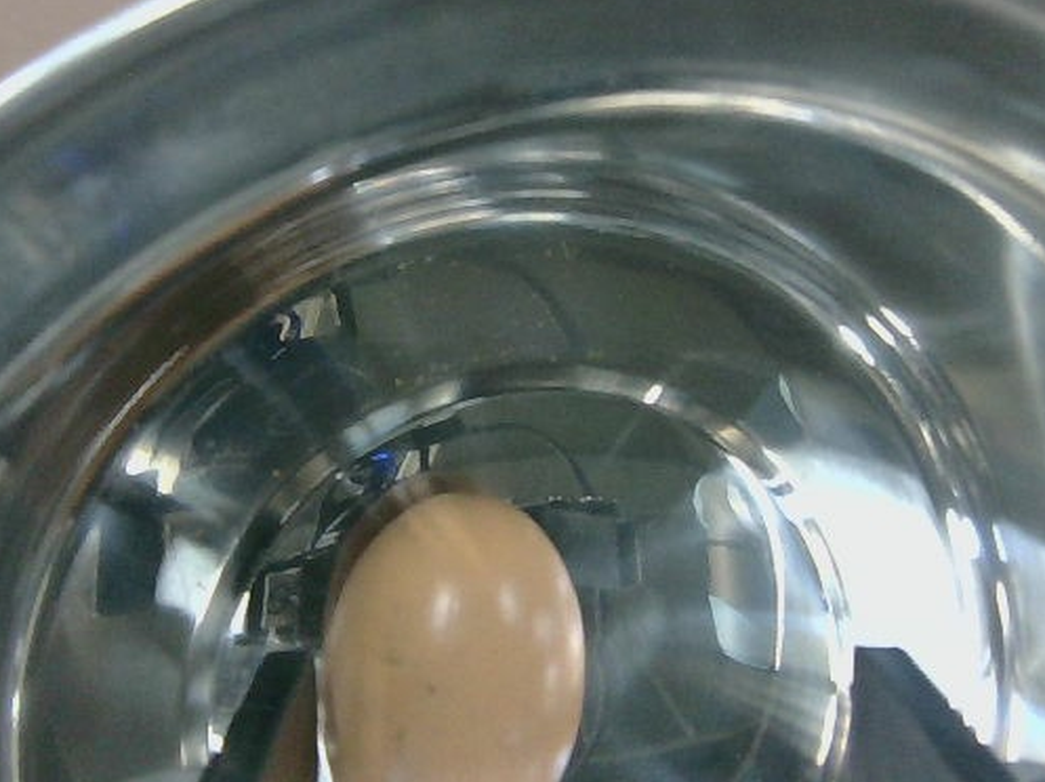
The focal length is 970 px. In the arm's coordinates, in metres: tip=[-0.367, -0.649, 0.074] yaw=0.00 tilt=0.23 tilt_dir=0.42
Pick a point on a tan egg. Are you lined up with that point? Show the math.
Tan egg: at (453, 638)
Where the gripper would land: (549, 642)
Gap right in the image ≈ -0.017 m
Gap up in the image ≈ 0.001 m
Image right, in the arm's axes = (cos(yaw), sin(yaw)) = (cos(0.00), sin(0.00)) = (1.000, 0.000)
Image up, in the arm's axes = (-sin(yaw), cos(yaw)) = (0.000, 1.000)
Move = gap right * image right + gap up * image up = -0.017 * (1.000, 0.000) + 0.001 * (0.000, 1.000) = (-0.017, 0.001) m
Target = tip + move = (-0.367, -0.649) + (-0.017, 0.001) = (-0.384, -0.648) m
Distance to move = sqrt((-0.017)^2 + 0.001^2) = 0.017 m
Lined up (within 0.02 m)? 0.017 < 0.02, so yes
